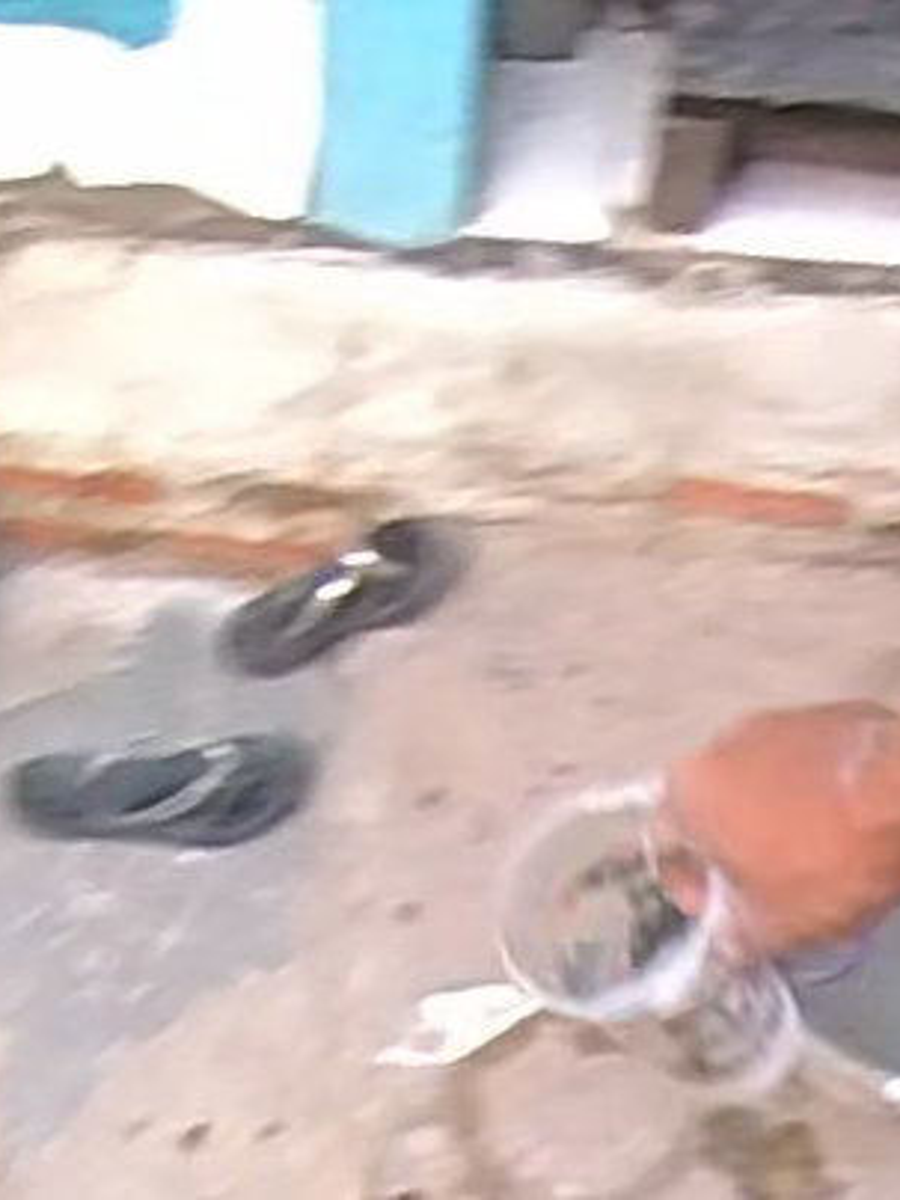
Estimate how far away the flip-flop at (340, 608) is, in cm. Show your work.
Endpoints: (228, 667), (453, 538)
Physical size ≈ 21.2 cm
Size in pixels = √((453 - 228)² + (667 - 538)²) = 259 px
Focal length ≈ 1930 px
Depth = focal length · physical size / size in pixels = 1930 · 21.2 / 259 = 158.0 cm
